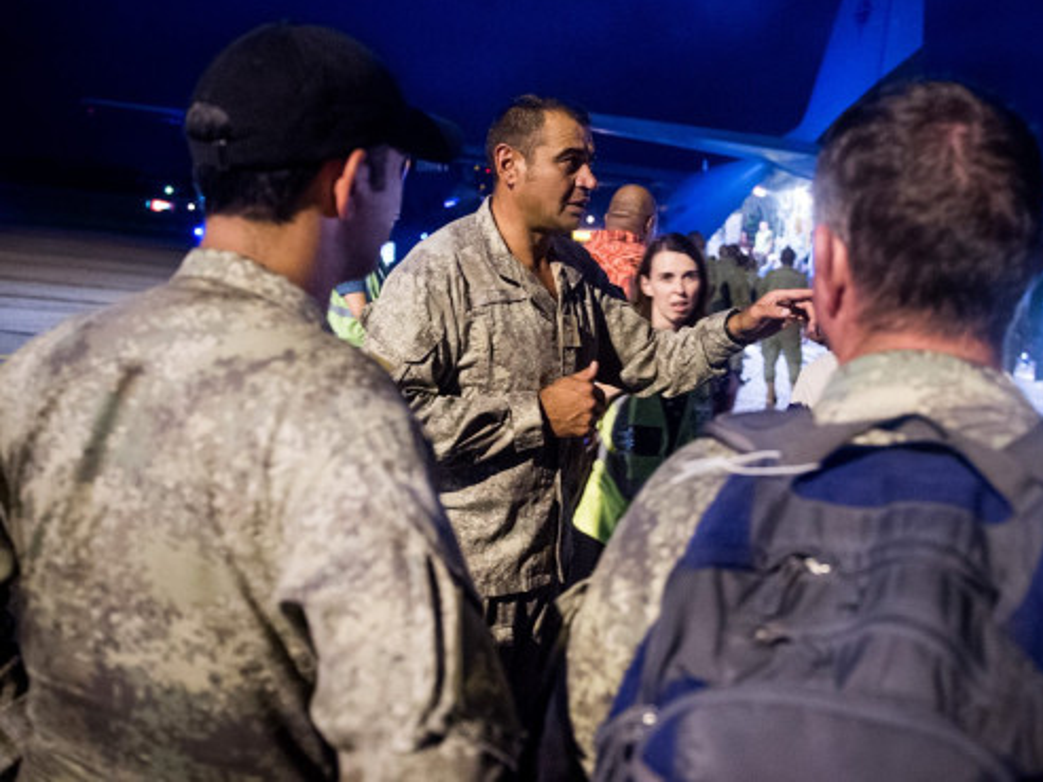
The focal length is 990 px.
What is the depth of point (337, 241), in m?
0.898
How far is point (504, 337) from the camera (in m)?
1.631
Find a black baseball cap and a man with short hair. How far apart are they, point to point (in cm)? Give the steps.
Black baseball cap: at (305, 104), depth ≈ 82.8 cm
Man with short hair: at (529, 366), depth ≈ 164.8 cm
Difference across the image ≈ 29.3 cm
Depth difference = 164.8 − 82.8 = 82.0 cm
Total distance = √(difference across the image² + depth difference²) = √(29.3² + 82.0²) = 87.1 cm
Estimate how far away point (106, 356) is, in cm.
79.8
